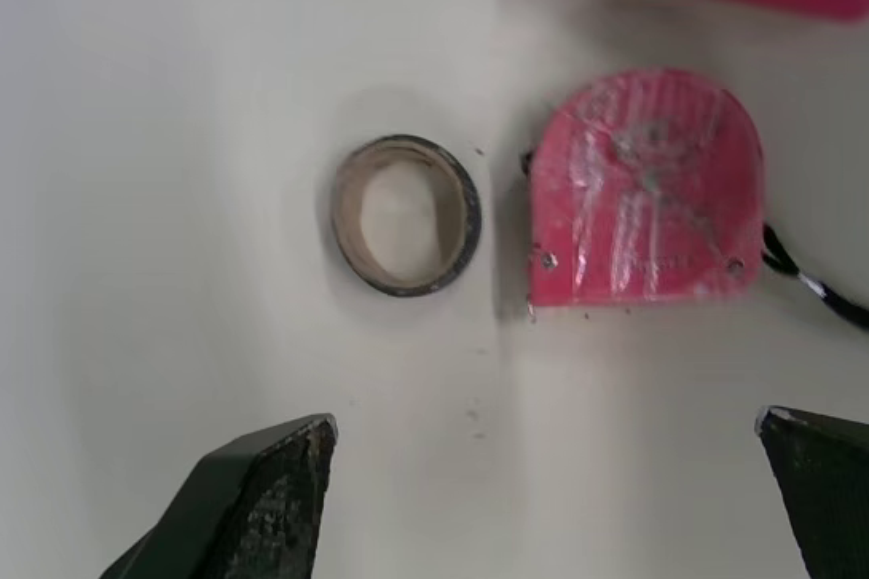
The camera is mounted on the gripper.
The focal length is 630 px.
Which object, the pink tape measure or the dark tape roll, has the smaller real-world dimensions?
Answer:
the dark tape roll
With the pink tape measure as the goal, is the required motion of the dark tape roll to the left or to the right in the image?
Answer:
right
